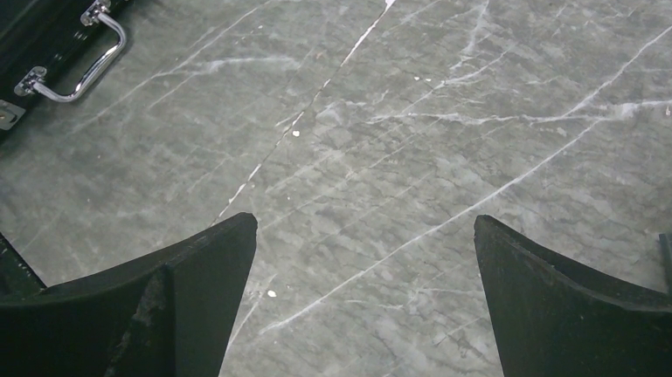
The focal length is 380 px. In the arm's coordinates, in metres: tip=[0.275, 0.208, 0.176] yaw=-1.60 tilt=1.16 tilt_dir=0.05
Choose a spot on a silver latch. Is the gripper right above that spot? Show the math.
Silver latch: at (11, 112)
Where the gripper would land: (405, 255)
Error right in the image ≈ -0.393 m
Error up in the image ≈ 0.143 m
Image right, in the arm's axes = (cos(yaw), sin(yaw)) = (cos(-1.60), sin(-1.60)) = (-0.029, -1.000)
Image up, in the arm's axes = (-sin(yaw), cos(yaw)) = (1.000, -0.029)
Move = error right × image right + error up × image up = -0.393 × (-0.029, -1.000) + 0.143 × (1.000, -0.029) = (0.154, 0.389) m
Target = tip + move = (0.275, 0.208) + (0.154, 0.389) = (0.429, 0.597) m
Distance to move = √(0.154² + 0.389²) = 0.418 m
Lined up (within 0.02 m)? 0.418 ≥ 0.02, so no
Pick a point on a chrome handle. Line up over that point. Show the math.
Chrome handle: at (31, 85)
Where the gripper would land: (405, 255)
Error right in the image ≈ -0.369 m
Error up in the image ≈ 0.168 m
Image right, in the arm's axes = (cos(yaw), sin(yaw)) = (cos(-1.60), sin(-1.60)) = (-0.029, -1.000)
Image up, in the arm's axes = (-sin(yaw), cos(yaw)) = (1.000, -0.029)
Move = error right × image right + error up × image up = -0.369 × (-0.029, -1.000) + 0.168 × (1.000, -0.029) = (0.179, 0.364) m
Target = tip + move = (0.275, 0.208) + (0.179, 0.364) = (0.454, 0.572) m
Distance to move = √(0.179² + 0.364²) = 0.406 m
Lined up before the move (within 0.02 m)? 0.406 ≥ 0.02, so no
